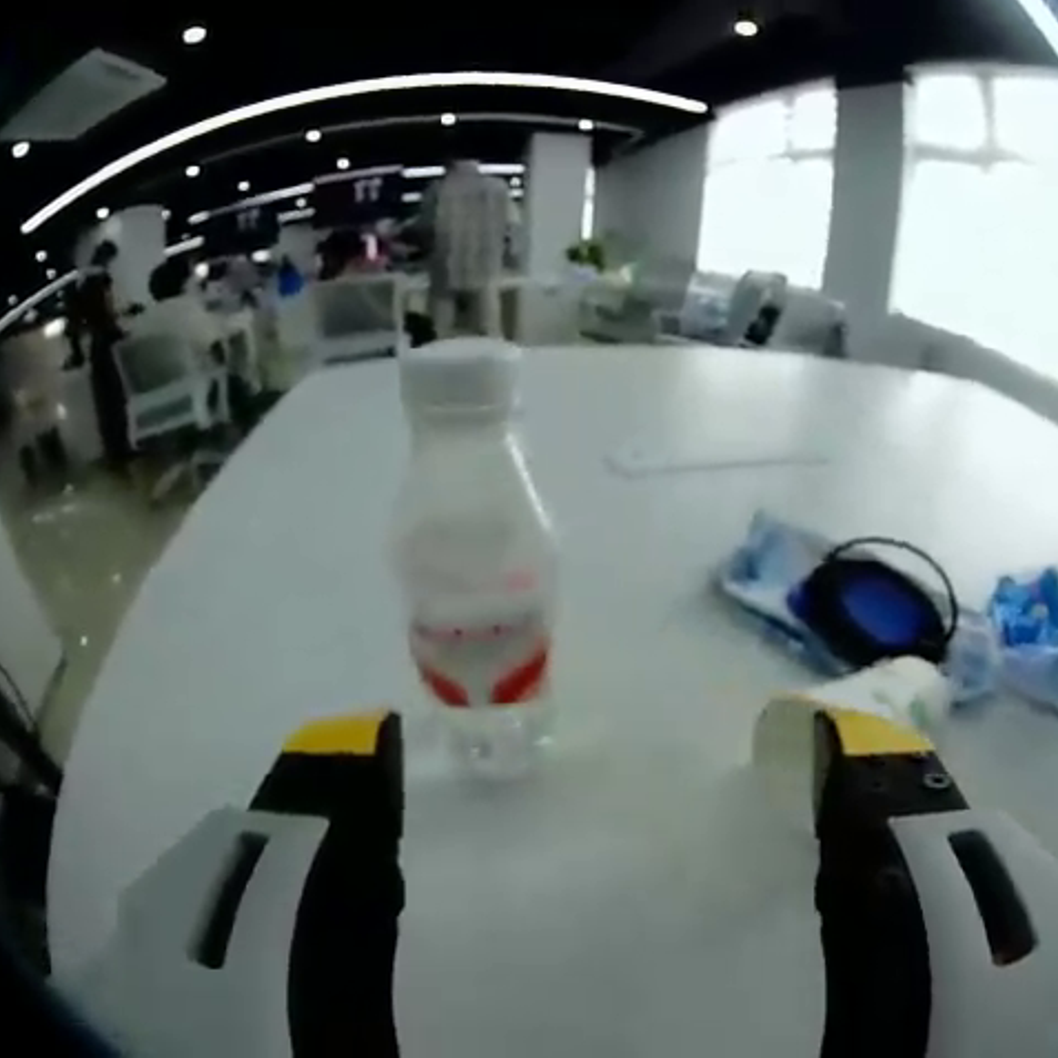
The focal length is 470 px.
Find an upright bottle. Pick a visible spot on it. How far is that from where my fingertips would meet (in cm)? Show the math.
Where the fingertips would meet: pixel (591, 702), depth ≈ 12.4 cm
Upright bottle: pixel (469, 560), depth ≈ 12.0 cm
Ahead = object depth - fingertip depth = 12.0 - 12.4 = -0.4 cm
Right of the fingertips ≈ -3.2 cm
Down from the fingertips ≈ -4.0 cm
Total distance = √(ahead² + right² + down²) = √((-0.4)² + (-3.2)² + (-4.0)²) = 5.1 cm
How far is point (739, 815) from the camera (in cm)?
17.2
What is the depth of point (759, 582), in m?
0.29
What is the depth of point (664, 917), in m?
0.13
